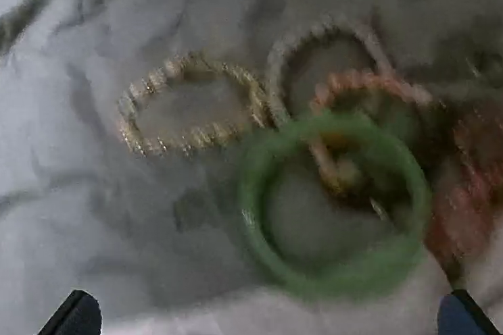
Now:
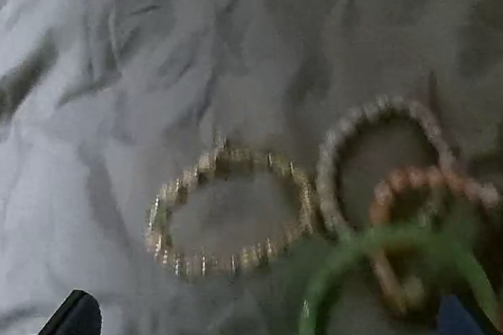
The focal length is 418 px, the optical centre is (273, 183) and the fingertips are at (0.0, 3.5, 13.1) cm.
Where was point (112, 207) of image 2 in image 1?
[91, 107]
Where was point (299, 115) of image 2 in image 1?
[255, 33]
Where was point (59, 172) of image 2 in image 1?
[48, 84]
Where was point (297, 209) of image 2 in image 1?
[247, 104]
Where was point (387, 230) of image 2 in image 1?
[324, 120]
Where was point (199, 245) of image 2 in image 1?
[160, 130]
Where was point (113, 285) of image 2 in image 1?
[87, 167]
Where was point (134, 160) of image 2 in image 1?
[112, 71]
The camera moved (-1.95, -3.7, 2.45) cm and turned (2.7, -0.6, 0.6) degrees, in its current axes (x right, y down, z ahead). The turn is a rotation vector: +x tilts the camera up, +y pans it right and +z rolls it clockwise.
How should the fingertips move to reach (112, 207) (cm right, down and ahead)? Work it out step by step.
Same point in image 1: (91, 107)
Lens distortion: too large to triangulate
Depth by eye ~ 16.5 cm
Right of the camera ~ -6.7 cm
Down from the camera ~ 1.0 cm
From the fingertips = (right, down, depth) - fingertips = (-6.7, 1.0, 16.5) - (0.0, 3.5, 13.1) = (-6.7, -2.5, 3.4) cm
Between the fingers? no
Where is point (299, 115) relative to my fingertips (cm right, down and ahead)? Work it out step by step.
Same point in image 1: (255, 33)
Lens distortion: too large to triangulate
Depth by eye ~ 18.8 cm
Right of the camera = (x - centre x) * depth / focal length = (299 - 273) * 18.8 / 418 = 1.2 cm
Down from the camera = (y - centre y) * depth / focal length = (115 - 183) * 18.8 / 418 = -3.1 cm
From the fingertips = (right, down, depth) - fingertips = (1.2, -3.1, 18.8) - (0.0, 3.5, 13.1) = (1.2, -6.6, 5.7) cm
Between the fingers? no
